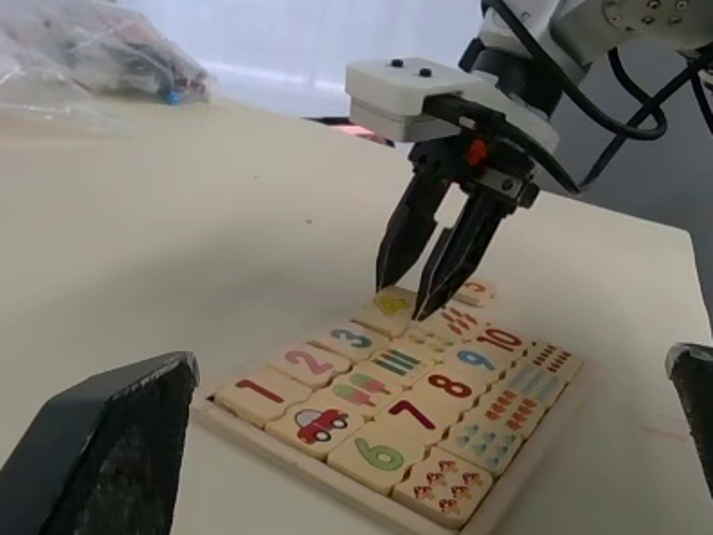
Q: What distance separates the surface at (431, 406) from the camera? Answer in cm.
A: 31.0 cm
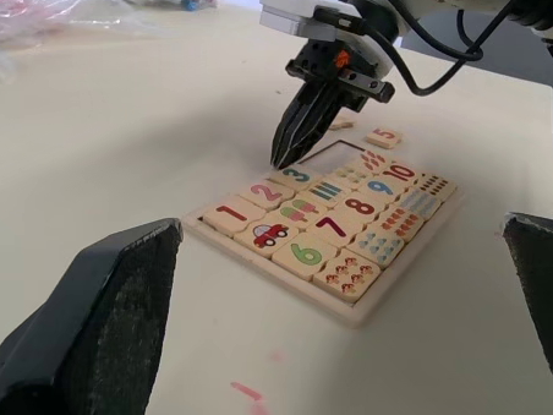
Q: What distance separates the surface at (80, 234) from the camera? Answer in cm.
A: 27.9 cm
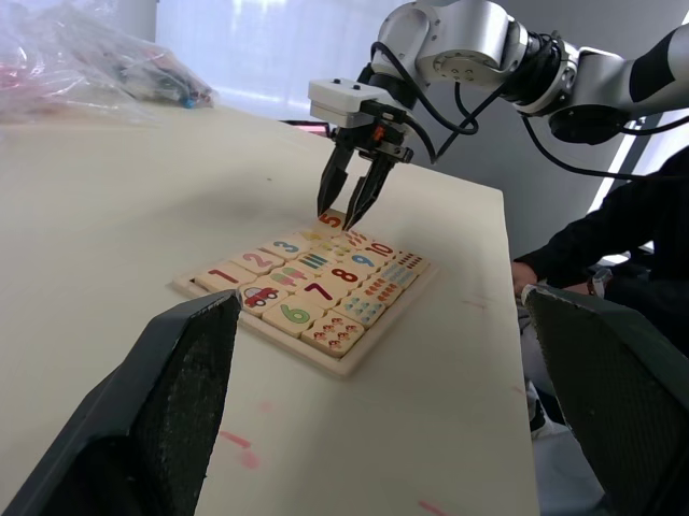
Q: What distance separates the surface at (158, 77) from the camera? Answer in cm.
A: 73.4 cm
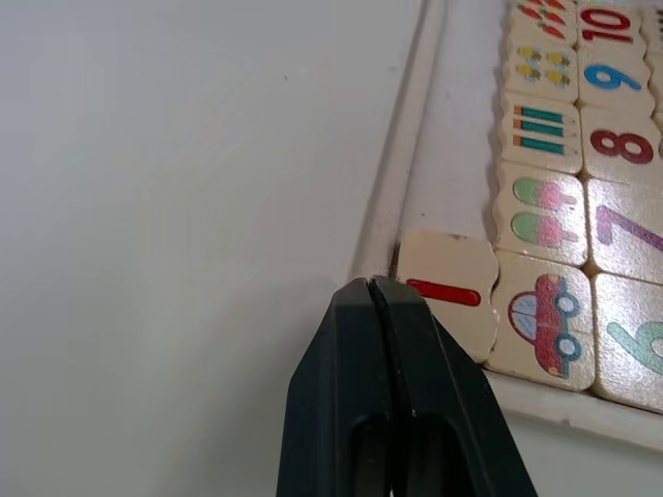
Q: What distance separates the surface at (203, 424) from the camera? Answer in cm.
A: 9.8 cm
